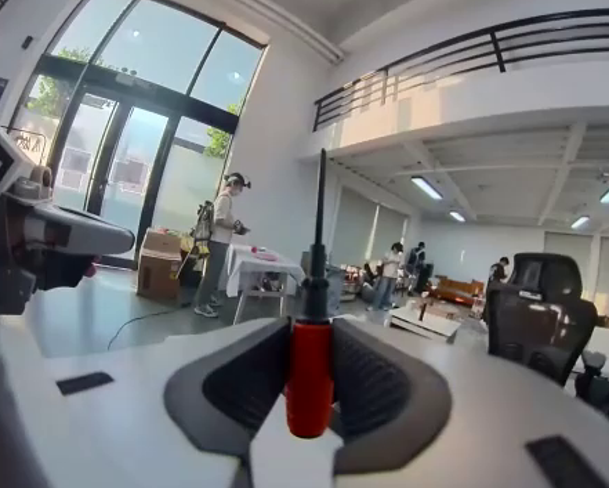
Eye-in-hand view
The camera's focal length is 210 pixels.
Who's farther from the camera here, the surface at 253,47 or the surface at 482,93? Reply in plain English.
It would be the surface at 253,47.

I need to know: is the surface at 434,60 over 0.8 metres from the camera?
Yes

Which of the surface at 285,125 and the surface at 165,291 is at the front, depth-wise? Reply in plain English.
The surface at 165,291 is closer.

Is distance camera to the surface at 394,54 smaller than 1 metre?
No

